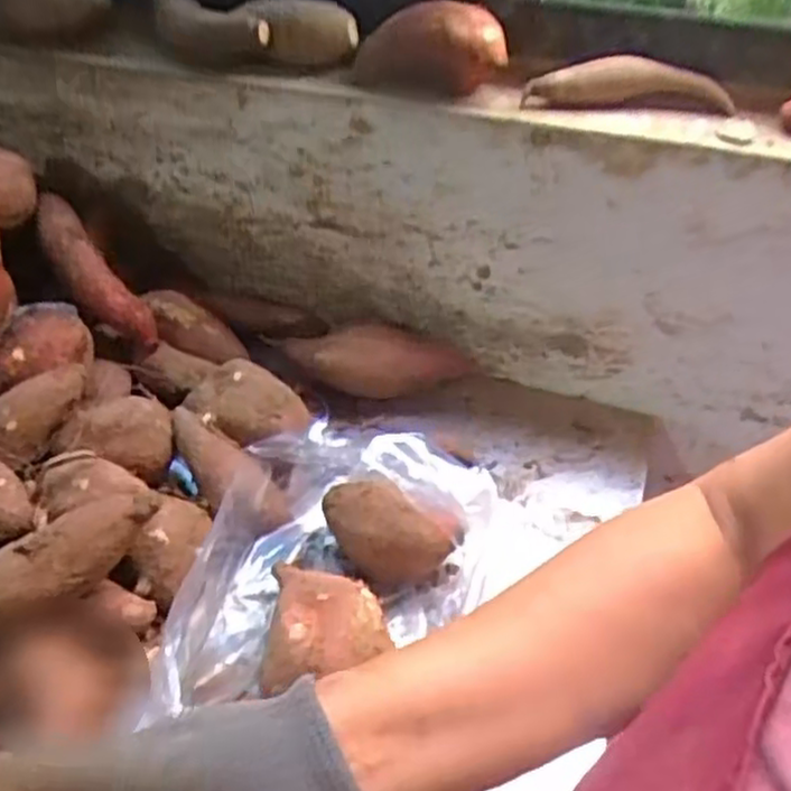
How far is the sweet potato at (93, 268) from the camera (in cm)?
67.4
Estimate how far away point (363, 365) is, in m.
0.676
